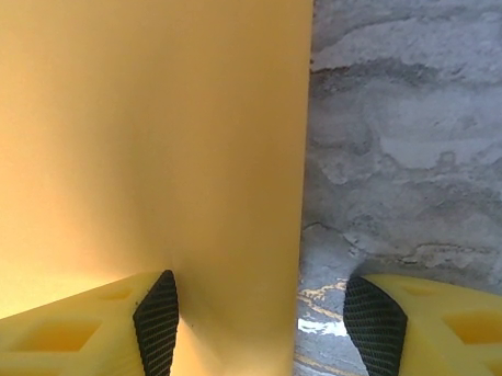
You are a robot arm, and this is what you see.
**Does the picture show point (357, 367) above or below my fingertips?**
In the picture, point (357, 367) is below the fingertips.

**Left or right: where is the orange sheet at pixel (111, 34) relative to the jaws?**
Left, no doubt.

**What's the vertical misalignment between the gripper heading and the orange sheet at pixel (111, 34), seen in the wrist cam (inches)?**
Shift 2.2in up to line up.

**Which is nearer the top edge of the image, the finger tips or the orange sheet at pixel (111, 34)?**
The orange sheet at pixel (111, 34) is closer to the top edge than the finger tips.

